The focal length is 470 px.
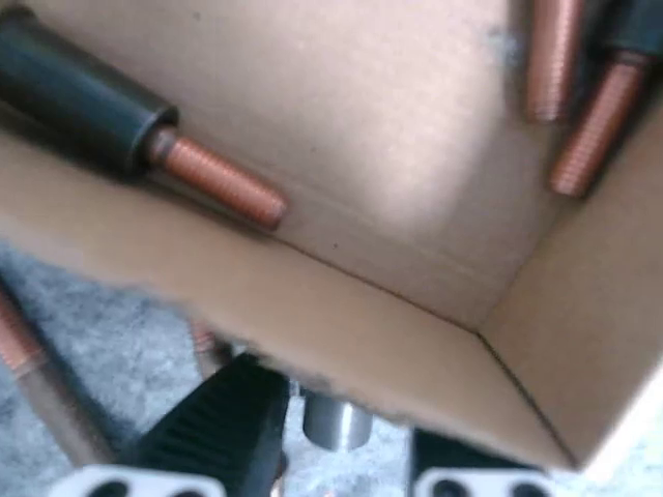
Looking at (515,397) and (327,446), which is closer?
(515,397)

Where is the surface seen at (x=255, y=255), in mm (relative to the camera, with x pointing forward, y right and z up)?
(103, -20, -1)

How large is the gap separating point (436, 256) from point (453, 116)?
3.4cm

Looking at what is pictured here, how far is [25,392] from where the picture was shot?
4.99 inches

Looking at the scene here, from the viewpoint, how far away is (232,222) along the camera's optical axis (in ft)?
0.375

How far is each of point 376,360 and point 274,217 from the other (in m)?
0.042

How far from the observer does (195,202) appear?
0.114 metres

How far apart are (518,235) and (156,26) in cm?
9.8

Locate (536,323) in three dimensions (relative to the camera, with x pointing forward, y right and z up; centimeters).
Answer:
(10.2, 4.2, -1.6)

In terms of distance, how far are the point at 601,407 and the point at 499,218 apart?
50 millimetres

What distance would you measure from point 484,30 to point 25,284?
0.423 ft

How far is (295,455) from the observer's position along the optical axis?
0.131 m

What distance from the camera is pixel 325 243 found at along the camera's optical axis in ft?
0.385

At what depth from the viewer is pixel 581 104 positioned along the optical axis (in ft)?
0.347

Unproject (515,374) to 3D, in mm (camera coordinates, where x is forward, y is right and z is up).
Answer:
(102, 37, -27)

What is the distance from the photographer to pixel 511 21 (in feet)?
0.339

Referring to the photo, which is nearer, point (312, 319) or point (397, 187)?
point (312, 319)

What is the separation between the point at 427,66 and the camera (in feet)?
0.350

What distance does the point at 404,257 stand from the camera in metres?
0.118

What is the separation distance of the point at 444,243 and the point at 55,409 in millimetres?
114

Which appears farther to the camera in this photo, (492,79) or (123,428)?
(123,428)
